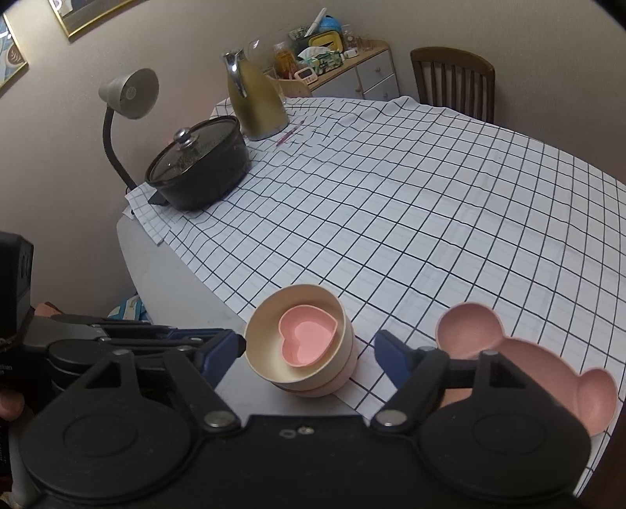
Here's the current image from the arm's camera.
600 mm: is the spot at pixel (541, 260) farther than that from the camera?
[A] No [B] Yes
[A]
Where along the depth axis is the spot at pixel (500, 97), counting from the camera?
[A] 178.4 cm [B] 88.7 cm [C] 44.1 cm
[B]
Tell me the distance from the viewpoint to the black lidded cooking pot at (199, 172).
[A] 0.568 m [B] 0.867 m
[A]
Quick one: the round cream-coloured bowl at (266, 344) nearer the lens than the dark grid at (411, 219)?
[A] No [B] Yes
[B]
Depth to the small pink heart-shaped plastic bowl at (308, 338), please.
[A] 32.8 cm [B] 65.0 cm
[A]
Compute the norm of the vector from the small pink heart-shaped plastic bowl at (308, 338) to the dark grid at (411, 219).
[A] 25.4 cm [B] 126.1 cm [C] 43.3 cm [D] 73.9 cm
[A]
